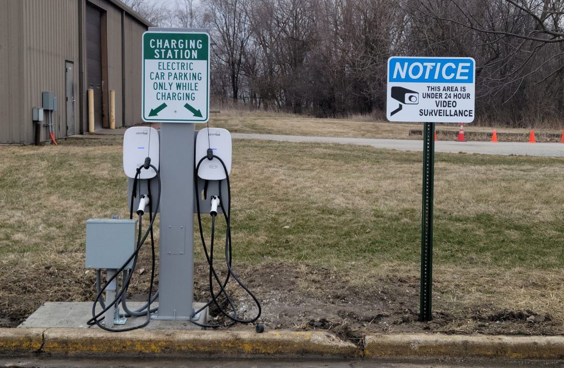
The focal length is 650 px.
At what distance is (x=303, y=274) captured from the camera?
6.64m

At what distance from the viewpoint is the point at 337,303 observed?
574 centimetres

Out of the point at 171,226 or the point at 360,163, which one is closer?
the point at 171,226

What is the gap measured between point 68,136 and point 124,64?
276 inches

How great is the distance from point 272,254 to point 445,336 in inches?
122

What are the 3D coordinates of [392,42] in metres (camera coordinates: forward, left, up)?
(39.50, -6.69, 8.56)

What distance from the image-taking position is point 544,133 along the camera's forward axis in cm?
2609

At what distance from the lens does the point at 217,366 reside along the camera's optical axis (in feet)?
15.0

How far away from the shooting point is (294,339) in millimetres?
4797

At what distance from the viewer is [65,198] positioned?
10.3 m

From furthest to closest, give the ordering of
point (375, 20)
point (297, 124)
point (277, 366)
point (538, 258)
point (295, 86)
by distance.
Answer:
1. point (295, 86)
2. point (375, 20)
3. point (297, 124)
4. point (538, 258)
5. point (277, 366)

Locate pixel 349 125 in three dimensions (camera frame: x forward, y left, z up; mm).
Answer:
(30219, -3126, 2717)

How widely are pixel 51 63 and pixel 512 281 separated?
1420cm

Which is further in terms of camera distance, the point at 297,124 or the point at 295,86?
the point at 295,86

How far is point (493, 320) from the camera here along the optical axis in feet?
17.5

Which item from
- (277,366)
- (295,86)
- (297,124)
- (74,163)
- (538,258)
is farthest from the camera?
(295,86)

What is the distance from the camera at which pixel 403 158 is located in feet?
48.8

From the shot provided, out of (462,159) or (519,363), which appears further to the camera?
(462,159)

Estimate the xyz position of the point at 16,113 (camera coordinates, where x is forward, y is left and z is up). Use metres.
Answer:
(15.29, 6.22, 1.65)

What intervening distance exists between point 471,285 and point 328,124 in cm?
2433

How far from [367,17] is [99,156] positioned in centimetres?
3449

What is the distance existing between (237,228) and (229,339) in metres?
3.97

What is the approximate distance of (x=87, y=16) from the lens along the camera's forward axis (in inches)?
820
